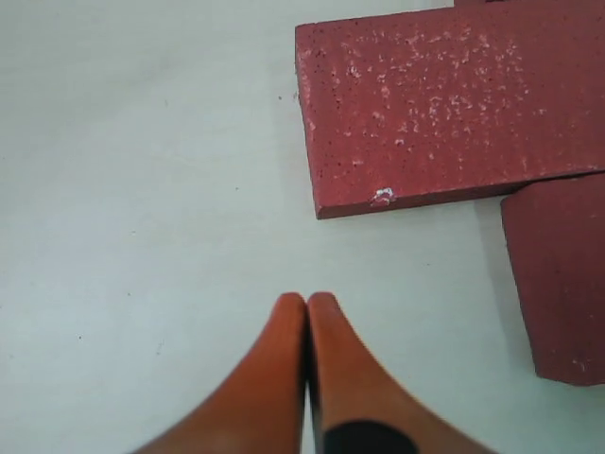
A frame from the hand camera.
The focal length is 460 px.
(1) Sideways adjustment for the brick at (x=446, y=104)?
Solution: That's 3.5 in to the right.
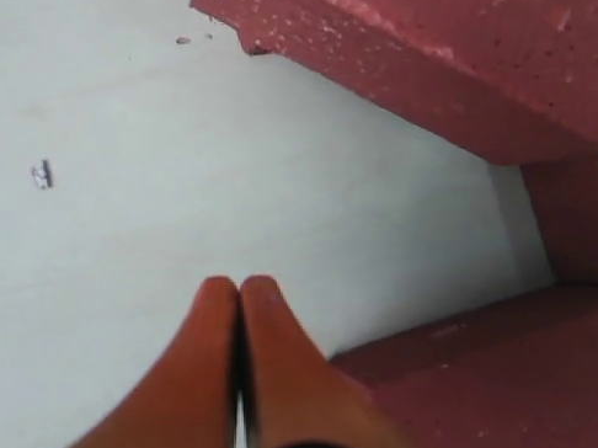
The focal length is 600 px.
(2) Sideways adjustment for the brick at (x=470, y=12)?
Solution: That's 2.4 in to the right.
